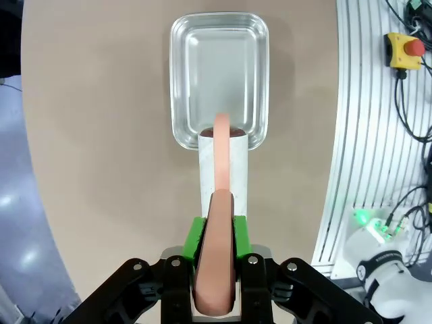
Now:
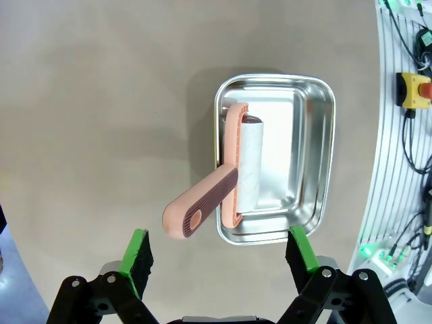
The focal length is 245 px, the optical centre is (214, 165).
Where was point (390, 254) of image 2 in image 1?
[386, 225]
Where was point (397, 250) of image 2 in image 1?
[394, 223]
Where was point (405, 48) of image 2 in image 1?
[394, 14]
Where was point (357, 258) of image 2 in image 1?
[350, 223]
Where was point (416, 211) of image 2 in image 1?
[419, 184]
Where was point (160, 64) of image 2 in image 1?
[145, 19]
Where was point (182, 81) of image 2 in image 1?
[160, 29]
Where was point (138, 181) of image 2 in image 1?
[126, 104]
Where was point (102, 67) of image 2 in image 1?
[106, 23]
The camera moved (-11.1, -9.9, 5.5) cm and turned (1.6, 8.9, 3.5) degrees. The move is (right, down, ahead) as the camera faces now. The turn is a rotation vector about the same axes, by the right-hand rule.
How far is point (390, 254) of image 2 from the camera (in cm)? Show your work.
In image 1: (386, 225)
Lens distortion: too large to triangulate
Estimated depth ≈ 51.6 cm
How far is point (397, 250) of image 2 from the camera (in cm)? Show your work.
In image 1: (394, 223)
Lens distortion: too large to triangulate
Estimated depth ≈ 51.7 cm
